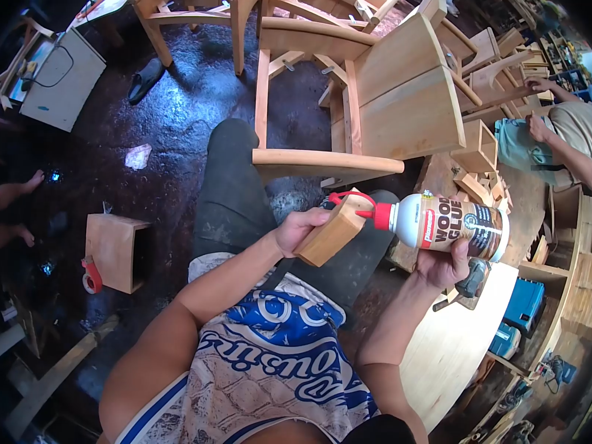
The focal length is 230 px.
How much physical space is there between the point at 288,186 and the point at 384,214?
82.6cm

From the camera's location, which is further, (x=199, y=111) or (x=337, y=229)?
(x=199, y=111)

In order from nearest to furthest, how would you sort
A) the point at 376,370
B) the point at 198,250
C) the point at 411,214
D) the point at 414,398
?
1. the point at 411,214
2. the point at 376,370
3. the point at 198,250
4. the point at 414,398

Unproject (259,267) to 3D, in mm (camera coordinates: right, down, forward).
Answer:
(-63, 78, 384)

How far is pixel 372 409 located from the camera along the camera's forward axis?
0.706 feet

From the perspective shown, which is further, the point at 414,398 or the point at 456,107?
the point at 414,398

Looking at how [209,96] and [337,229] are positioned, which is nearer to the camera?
[337,229]

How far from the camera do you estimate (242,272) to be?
374 mm

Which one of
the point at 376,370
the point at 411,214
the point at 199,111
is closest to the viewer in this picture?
the point at 411,214

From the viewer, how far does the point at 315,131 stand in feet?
3.535

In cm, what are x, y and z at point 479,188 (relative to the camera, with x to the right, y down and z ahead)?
(60.1, -11.8, 56.0)

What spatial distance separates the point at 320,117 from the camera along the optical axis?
109.8 centimetres

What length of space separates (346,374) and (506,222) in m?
0.316

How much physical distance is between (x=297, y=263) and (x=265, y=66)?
0.601 meters

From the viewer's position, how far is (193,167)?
3.238ft

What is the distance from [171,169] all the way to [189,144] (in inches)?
5.94

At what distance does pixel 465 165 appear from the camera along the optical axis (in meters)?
0.634

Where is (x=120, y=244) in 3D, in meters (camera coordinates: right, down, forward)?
(-0.749, 0.086, 0.752)

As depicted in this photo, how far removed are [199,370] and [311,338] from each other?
0.213 metres

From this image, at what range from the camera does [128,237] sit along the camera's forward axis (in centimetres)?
76.5

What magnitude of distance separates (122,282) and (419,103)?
1.235m

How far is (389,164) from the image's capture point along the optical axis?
1.686ft

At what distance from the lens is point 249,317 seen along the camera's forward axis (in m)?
0.364
